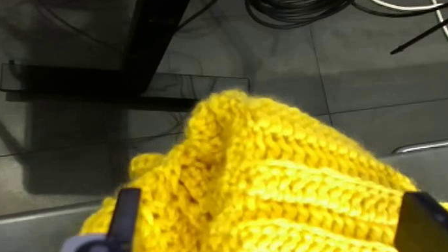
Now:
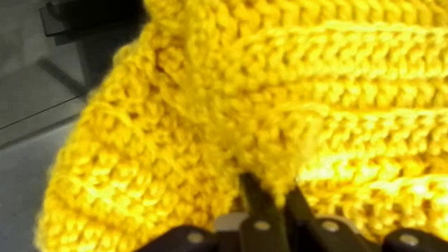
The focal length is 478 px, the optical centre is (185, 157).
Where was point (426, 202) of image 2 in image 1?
out of view
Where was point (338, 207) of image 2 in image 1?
out of view
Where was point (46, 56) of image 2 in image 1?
out of view
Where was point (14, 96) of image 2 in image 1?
out of view
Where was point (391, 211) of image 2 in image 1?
out of view
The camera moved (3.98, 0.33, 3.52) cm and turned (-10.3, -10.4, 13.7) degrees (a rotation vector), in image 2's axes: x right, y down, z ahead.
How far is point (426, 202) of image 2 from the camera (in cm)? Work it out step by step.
In image 1: out of view, so can't triangulate
Estimated depth: about 15.0 cm
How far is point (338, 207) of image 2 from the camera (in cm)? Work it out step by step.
In image 1: out of view, so can't triangulate
Estimated depth: about 15.3 cm
